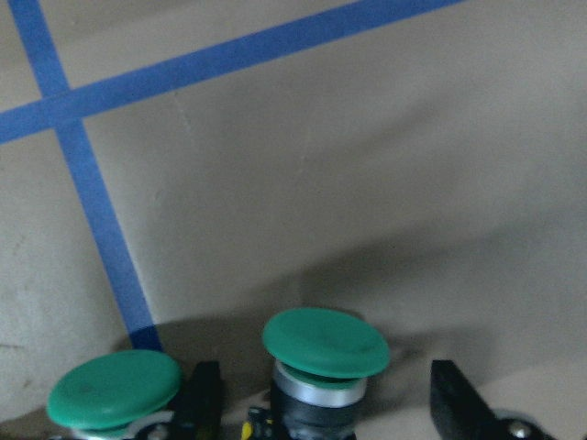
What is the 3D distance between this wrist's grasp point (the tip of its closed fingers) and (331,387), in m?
0.042

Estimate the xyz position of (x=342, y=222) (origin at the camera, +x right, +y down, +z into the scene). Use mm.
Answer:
(16, 1, 147)

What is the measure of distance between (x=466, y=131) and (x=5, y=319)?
0.567 ft

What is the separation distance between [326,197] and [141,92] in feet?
0.234

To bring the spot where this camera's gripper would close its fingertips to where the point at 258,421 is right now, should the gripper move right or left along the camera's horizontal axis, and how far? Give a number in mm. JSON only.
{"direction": "left", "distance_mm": 25}

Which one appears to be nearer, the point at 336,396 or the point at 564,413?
the point at 336,396

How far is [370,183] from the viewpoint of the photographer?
146 millimetres

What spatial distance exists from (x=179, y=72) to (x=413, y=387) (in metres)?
0.136

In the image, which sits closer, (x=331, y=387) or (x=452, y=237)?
(x=331, y=387)

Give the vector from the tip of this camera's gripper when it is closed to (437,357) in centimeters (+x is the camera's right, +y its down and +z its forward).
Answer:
(3.8, -0.9, -0.9)

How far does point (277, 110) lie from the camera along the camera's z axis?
0.143 m

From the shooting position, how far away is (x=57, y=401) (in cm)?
12.0

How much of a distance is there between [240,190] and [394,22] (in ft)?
0.250

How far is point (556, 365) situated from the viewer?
15.2cm

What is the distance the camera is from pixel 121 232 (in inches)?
5.74

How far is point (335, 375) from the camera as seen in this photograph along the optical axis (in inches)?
4.59

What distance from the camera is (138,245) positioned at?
0.146m

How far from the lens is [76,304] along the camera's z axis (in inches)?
5.83

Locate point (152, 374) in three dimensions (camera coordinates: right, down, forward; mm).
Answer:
(-44, 48, 130)

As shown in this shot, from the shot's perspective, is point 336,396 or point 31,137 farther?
point 31,137

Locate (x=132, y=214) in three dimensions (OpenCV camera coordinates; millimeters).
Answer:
(-56, -2, 145)

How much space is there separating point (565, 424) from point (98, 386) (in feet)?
0.530

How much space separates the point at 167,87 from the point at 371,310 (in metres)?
0.103

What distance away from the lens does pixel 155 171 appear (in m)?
0.144
